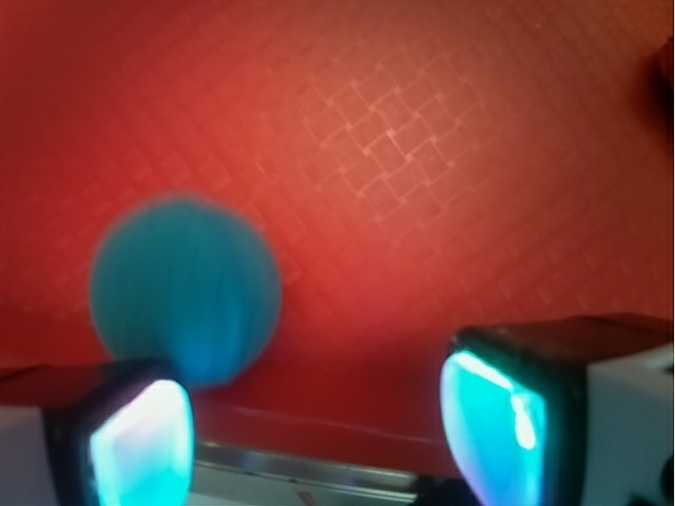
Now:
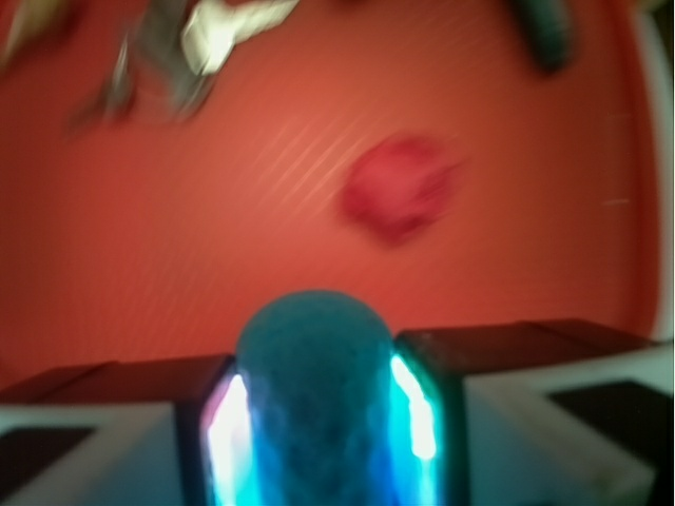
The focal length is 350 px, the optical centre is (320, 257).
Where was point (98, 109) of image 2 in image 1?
out of view
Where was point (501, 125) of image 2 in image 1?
out of view
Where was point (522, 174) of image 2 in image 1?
out of view
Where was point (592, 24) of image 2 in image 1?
out of view
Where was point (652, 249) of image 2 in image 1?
out of view
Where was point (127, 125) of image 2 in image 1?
out of view
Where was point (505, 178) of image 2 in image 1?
out of view
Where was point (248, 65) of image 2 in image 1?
out of view
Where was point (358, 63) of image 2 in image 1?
out of view
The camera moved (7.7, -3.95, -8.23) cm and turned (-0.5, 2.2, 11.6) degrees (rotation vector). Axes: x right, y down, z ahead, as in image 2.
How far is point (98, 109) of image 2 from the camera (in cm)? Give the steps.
Same point in image 1: out of view, so can't triangulate
Depth: about 17.4 cm
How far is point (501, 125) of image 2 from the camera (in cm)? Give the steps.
Same point in image 1: out of view, so can't triangulate
Depth: about 17.6 cm
